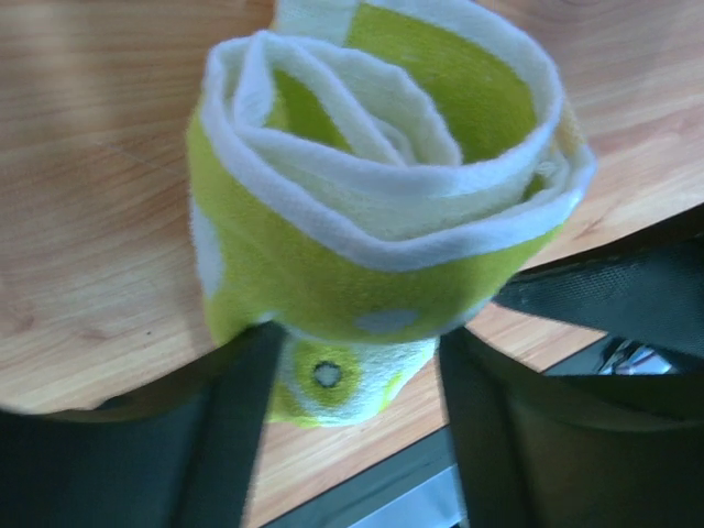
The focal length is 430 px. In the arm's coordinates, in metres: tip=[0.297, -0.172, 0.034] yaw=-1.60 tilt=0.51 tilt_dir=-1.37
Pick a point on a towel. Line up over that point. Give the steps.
Towel: pixel (389, 153)
Where the gripper would land: (356, 326)
Offset right in the image ≈ 0.001 m
Offset up in the image ≈ 0.072 m
Image right, in the arm's axes = (cos(yaw), sin(yaw)) = (cos(-1.60), sin(-1.60)) = (-0.029, -1.000)
Image up, in the arm's axes = (-sin(yaw), cos(yaw)) = (1.000, -0.029)
Move = offset right × image right + offset up × image up = 0.001 × (-0.029, -1.000) + 0.072 × (1.000, -0.029) = (0.072, -0.003) m
New position = tip + move = (0.297, -0.172) + (0.072, -0.003) = (0.369, -0.175) m
Length of the move = √(0.072² + (-0.003)²) = 0.072 m
Already lined up (within 0.02 m)? 0.072 ≥ 0.02, so no
